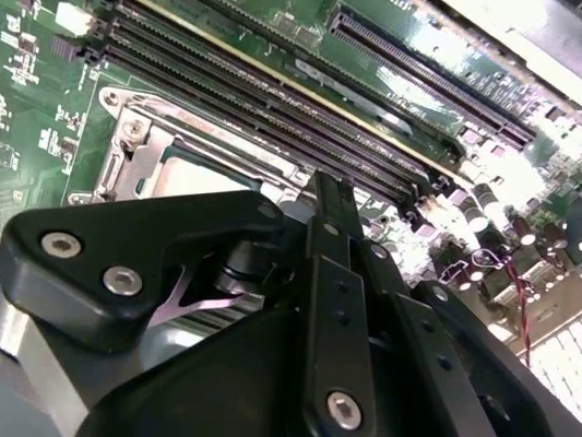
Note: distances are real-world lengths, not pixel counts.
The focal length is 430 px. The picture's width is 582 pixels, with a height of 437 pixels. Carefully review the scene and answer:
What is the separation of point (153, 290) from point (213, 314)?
6.69 inches

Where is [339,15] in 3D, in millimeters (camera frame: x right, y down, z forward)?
(15, -64, 137)

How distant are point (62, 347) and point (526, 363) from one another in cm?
19.4

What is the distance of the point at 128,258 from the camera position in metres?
0.076

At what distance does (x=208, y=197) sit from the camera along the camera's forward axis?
10.5cm

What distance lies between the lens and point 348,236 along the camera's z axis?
12.4cm

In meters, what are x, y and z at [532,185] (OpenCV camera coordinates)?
(0.105, -0.015, 0.188)

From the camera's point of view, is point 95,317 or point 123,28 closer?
point 95,317

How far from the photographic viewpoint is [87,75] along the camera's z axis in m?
0.161

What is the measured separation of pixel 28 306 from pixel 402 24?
139mm

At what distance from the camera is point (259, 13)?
14.7 cm

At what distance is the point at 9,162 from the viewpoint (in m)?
0.185

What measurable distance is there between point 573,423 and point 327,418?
2.42 inches

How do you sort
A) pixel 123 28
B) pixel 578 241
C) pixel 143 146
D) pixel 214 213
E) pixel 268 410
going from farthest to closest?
1. pixel 578 241
2. pixel 143 146
3. pixel 123 28
4. pixel 214 213
5. pixel 268 410

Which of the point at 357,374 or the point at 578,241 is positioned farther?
the point at 578,241

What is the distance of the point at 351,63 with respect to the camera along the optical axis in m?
0.157

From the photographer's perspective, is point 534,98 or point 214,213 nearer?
point 214,213

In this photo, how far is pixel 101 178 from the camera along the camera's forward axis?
18.3 cm

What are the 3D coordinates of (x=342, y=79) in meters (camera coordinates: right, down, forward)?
(0.018, -0.049, 0.152)

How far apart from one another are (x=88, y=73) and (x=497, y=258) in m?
0.183

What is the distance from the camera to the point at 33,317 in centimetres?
7.0

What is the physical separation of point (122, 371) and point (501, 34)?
0.093 metres

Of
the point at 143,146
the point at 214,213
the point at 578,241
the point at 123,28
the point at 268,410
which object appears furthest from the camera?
the point at 578,241
